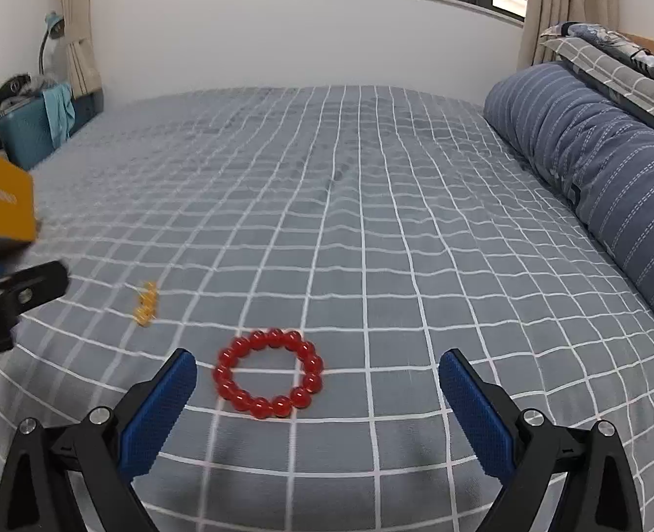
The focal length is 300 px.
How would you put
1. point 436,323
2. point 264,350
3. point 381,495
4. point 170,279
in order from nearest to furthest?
point 381,495, point 264,350, point 436,323, point 170,279

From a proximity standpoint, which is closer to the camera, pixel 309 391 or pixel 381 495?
pixel 381 495

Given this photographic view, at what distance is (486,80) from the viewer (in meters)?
0.812

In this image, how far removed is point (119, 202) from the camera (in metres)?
0.409

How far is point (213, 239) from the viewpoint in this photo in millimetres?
328

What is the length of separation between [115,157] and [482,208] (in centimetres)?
82.1

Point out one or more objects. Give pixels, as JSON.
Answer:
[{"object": "blue striped bolster", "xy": [607, 186]}, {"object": "yellow bracelet", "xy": [147, 306]}, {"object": "red bead bracelet", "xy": [270, 374]}]

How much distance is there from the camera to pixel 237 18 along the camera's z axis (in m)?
0.739

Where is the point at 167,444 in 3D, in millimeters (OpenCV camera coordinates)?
(-101, 112, 146)

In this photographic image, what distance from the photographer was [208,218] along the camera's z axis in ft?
1.203

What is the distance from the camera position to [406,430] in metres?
0.167

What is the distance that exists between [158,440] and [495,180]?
0.632 m

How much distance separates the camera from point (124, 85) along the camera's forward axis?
0.866m

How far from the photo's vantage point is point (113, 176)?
1.659 ft

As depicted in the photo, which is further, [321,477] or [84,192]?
[84,192]

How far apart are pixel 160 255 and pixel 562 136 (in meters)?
0.717

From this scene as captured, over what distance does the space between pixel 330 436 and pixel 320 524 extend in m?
0.058

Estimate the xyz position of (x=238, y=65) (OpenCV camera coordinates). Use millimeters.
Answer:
(-308, -706, 857)
